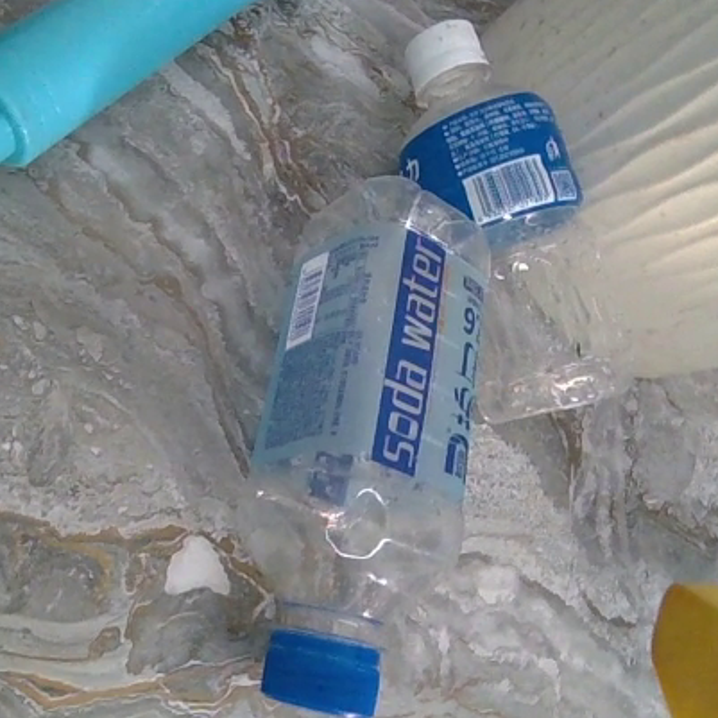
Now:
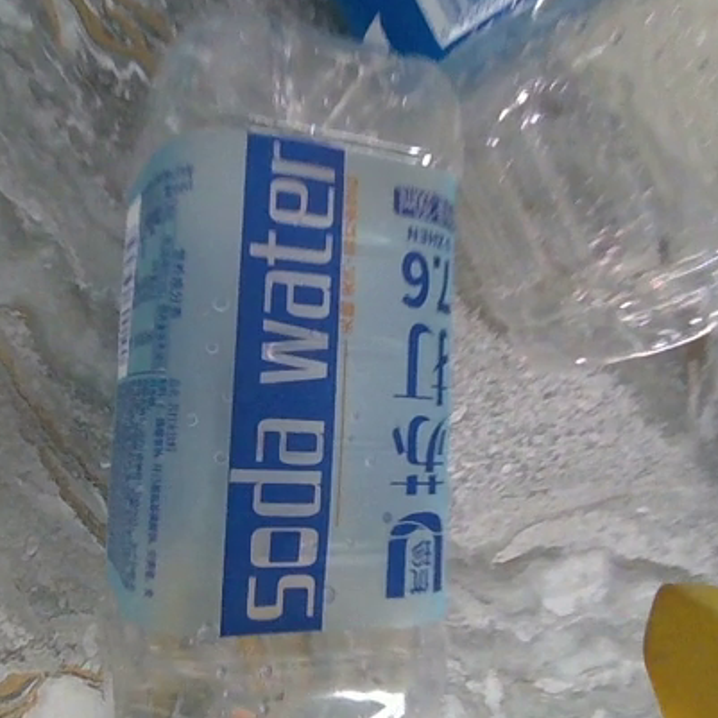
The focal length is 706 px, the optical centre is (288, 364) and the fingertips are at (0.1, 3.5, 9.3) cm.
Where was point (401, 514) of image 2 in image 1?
[454, 431]
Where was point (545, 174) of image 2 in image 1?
[523, 299]
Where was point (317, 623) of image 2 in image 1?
[412, 472]
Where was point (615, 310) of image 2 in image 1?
[551, 378]
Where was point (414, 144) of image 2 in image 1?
[472, 259]
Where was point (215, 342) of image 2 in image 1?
[383, 318]
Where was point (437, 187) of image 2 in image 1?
[481, 282]
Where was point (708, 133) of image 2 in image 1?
[601, 301]
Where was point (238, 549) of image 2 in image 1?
[383, 418]
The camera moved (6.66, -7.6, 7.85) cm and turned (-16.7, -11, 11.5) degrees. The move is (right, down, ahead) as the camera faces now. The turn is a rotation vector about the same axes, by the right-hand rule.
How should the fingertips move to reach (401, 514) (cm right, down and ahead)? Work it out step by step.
Match in image 1: (454, 431)
Lens distortion: small
Corrected for the turn = (454, 431) rotated by (16.7, 11, -11.5) degrees = (601, 169)
Shift in y = 169 - 514 = -345 px
Pixels from centre = 169 - 364 = -195 px
Depth = (focal length · move down - pixels from centre · move ahead) / shift = (706 · (-7.6) - (-195) · 7.85) / (-345) = (-5365.6 - (-1530.75)) / (-345) = -3834.85 / (-345) = 11.1 cm
Right of the camera = (x - centre x) · depth / focal length = (401 - 288) · 11.1 / 706 = 1.8 cm
Down from the camera = (y - centre y) · depth / focal length = (514 - 364) · 11.1 / 706 = 2.4 cm
From the fingertips = (right, down, depth) - fingertips = (1.8, 2.4, 11.1) - (0.1, 3.5, 9.3) = (1.7, -1.1, 1.8) cm
Between the fingers? no
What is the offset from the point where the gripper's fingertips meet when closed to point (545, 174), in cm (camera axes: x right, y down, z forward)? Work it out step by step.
Match in image 1: (523, 299)
Lens distortion: small
Corrected for the turn = (523, 299) rotated by (16.7, 11, -11.5) degrees = (671, -8)
Shift in y = -8 - 174 = -182 px
Pixels from centre = -8 - 364 = -372 px
Depth = (focal length · move down - pixels from centre · move ahead) / shift = (706 · (-7.6) - (-372) · 7.85) / (-182) = (-5365.6 - (-2920.2)) / (-182) = -2445.4 / (-182) = 13.4 cm
Right of the camera = (x - centre x) · depth / focal length = (545 - 288) · 13.4 / 706 = 4.9 cm
Down from the camera = (y - centre y) · depth / focal length = (174 - 364) · 13.4 / 706 = -3.6 cm
From the fingertips = (right, down, depth) - fingertips = (4.9, -3.6, 13.4) - (0.1, 3.5, 9.3) = (4.8, -7.1, 4.1) cm
Between the fingers? no
